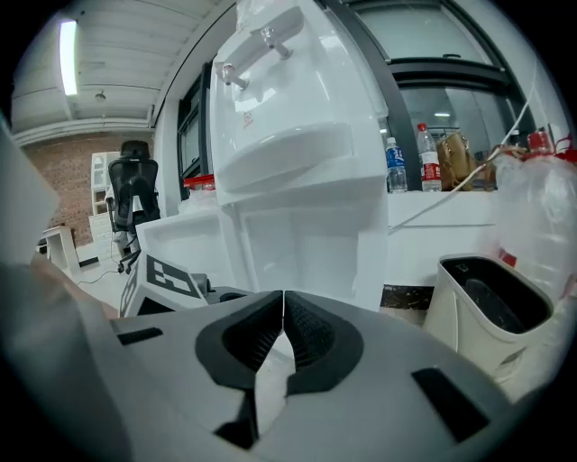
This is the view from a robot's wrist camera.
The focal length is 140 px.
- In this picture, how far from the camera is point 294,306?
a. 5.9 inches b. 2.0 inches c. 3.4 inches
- c.
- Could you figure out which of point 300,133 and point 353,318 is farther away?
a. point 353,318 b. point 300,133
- b.
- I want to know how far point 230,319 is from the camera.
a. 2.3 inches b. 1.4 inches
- a.
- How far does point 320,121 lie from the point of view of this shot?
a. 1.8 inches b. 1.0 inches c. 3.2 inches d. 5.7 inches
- d.
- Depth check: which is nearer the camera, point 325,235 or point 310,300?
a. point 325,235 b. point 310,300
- b.
